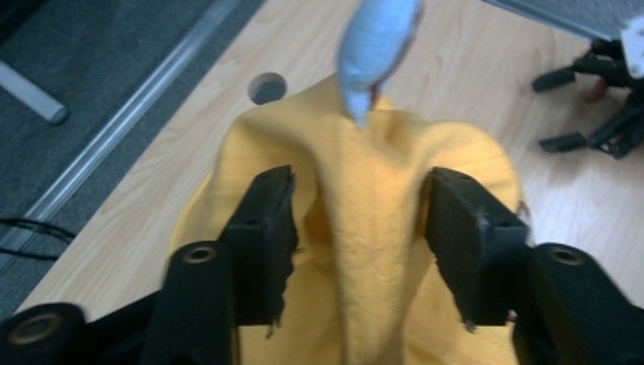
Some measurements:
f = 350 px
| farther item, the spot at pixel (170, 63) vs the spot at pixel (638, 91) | spot at pixel (170, 63) |
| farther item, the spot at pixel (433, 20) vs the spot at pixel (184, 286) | spot at pixel (433, 20) |
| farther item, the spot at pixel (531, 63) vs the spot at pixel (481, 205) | spot at pixel (531, 63) |
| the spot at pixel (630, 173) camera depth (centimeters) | 36 |
